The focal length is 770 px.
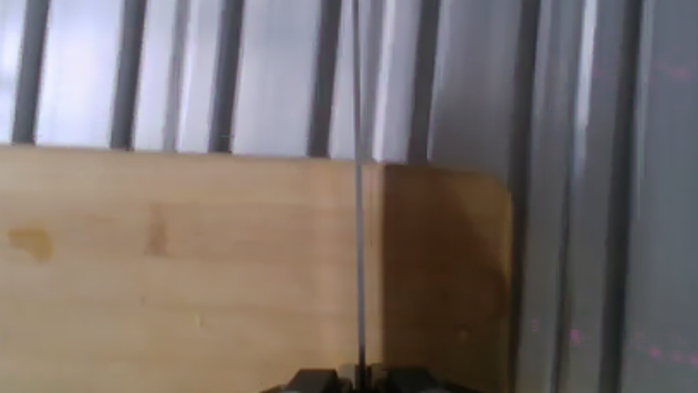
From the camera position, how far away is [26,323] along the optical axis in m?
0.300

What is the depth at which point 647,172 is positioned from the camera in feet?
0.976

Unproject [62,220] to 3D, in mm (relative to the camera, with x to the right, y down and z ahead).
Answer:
(-108, 9, 300)

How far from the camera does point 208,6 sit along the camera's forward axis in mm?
311

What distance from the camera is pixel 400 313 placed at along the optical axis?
0.292m

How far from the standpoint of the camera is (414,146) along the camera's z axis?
30.4 cm

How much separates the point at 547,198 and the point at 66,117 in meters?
0.194

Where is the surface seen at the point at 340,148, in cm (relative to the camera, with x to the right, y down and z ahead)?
(-0.3, -1.9, 30.6)

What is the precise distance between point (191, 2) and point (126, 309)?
123mm

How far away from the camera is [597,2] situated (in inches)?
11.81

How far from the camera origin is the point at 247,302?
295mm

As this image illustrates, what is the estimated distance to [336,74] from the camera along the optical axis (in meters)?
0.307

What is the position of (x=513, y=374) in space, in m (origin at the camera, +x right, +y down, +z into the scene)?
(0.063, 0.069, 0.300)

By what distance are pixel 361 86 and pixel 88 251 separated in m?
0.122

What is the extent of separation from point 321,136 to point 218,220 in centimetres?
5.2

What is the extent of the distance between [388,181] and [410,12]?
0.226 ft

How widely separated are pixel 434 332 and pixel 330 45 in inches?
4.69

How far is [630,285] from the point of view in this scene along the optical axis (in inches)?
11.70
